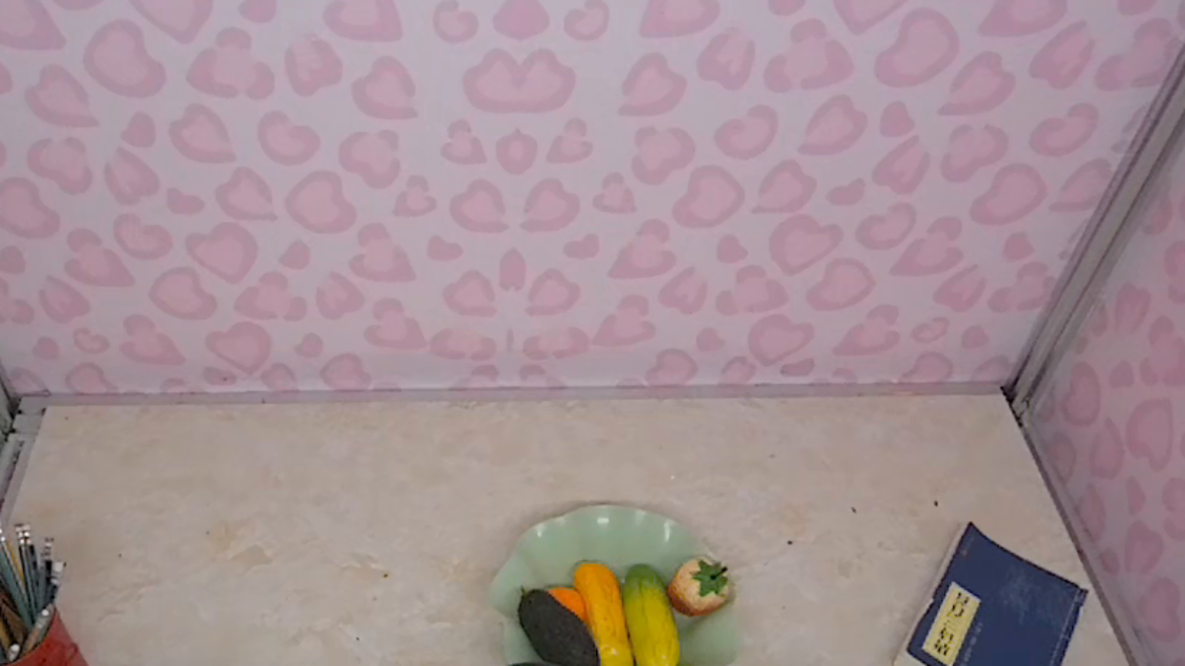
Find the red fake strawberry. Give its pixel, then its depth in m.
(701, 585), 0.964 m
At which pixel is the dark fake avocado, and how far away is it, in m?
(545, 619), 0.965 m
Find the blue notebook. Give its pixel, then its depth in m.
(998, 623), 1.025 m
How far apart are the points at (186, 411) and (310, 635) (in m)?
0.347
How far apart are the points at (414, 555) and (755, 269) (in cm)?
47.2
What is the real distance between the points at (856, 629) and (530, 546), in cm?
32.5
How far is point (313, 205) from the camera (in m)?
1.075
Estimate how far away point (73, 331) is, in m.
1.199
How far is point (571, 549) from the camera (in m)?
1.045
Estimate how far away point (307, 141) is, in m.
1.028
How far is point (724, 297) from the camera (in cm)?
117.4
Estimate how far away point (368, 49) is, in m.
0.963
